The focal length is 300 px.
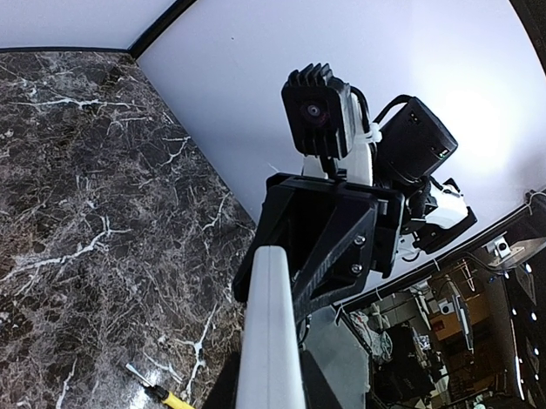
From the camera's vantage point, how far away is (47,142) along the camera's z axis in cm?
34.8

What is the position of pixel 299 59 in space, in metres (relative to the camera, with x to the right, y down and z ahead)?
(0.068, -0.356, 0.677)

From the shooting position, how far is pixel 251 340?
8.1 centimetres

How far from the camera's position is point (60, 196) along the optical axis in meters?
0.34

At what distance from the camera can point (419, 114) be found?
0.21 metres

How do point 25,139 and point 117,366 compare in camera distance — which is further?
point 25,139

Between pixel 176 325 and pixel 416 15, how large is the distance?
829 mm

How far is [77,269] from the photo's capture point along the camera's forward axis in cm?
31.3

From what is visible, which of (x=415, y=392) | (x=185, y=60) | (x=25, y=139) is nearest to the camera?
(x=415, y=392)

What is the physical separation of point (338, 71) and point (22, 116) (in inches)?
26.11

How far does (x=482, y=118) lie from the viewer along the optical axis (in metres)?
0.62

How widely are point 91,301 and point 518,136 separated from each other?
38.95 inches

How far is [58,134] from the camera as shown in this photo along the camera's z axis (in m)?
0.37

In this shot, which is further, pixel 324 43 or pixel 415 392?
pixel 324 43

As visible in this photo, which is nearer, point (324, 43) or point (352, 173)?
point (352, 173)

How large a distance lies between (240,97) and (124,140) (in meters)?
0.34

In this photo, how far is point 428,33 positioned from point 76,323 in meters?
0.88

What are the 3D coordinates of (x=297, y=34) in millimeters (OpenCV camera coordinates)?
(62, -419, 655)

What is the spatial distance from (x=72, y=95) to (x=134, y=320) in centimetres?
40.3

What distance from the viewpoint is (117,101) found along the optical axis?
1.772 feet

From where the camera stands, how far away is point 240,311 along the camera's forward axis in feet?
1.78

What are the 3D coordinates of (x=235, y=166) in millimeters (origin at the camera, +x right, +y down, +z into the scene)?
(-102, -104, 809)

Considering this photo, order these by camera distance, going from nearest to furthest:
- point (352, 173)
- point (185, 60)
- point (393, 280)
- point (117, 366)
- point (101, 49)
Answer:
point (352, 173) → point (117, 366) → point (101, 49) → point (185, 60) → point (393, 280)
